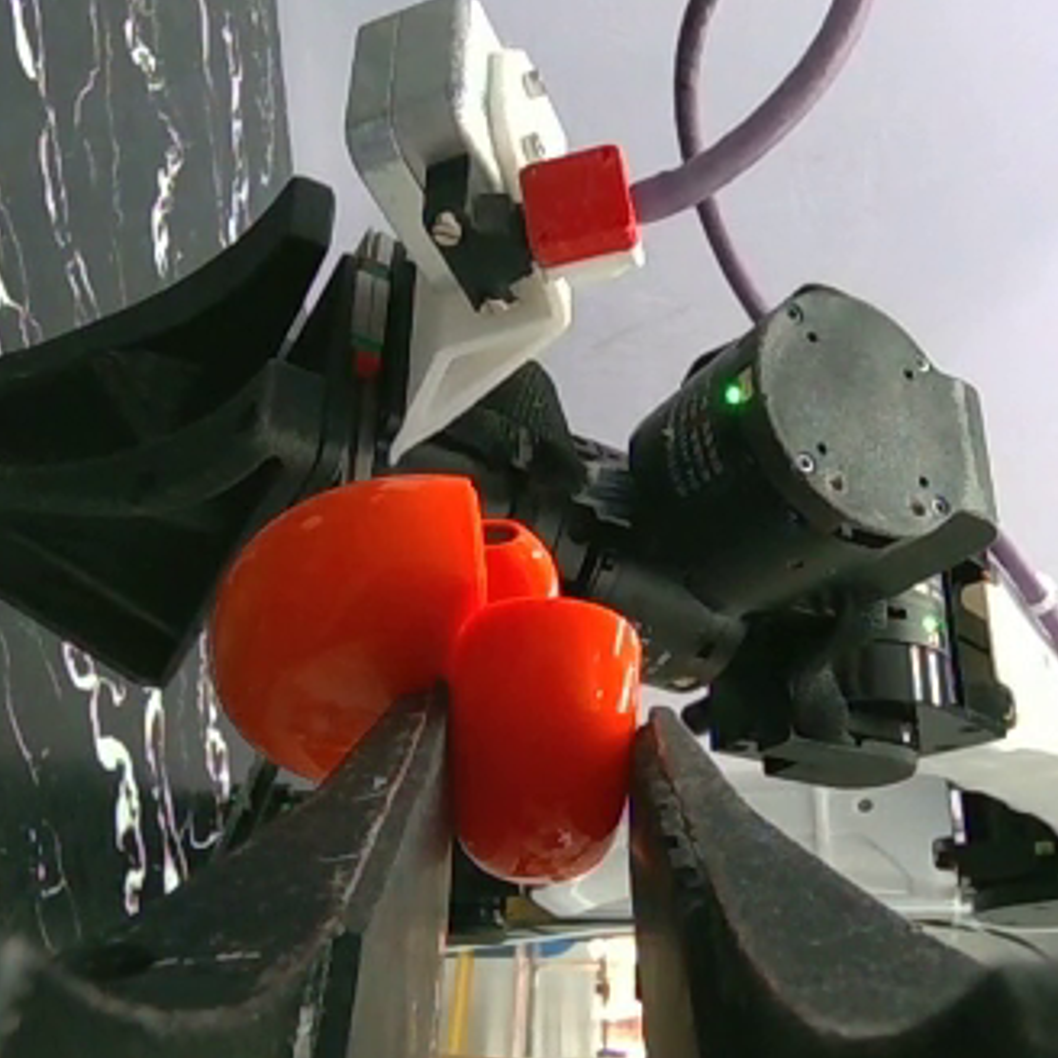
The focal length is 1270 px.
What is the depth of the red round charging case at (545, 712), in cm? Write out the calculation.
True size: about 3.2 cm
Edges: (545, 598), (545, 882)
Size in pixels = 882 - 598 = 284 px
Depth = focal length * true size / size in pixels = 1270 * 3.2 / 284 = 14.3 cm
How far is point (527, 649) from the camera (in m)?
0.133
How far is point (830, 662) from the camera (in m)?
0.332
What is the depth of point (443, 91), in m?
0.217
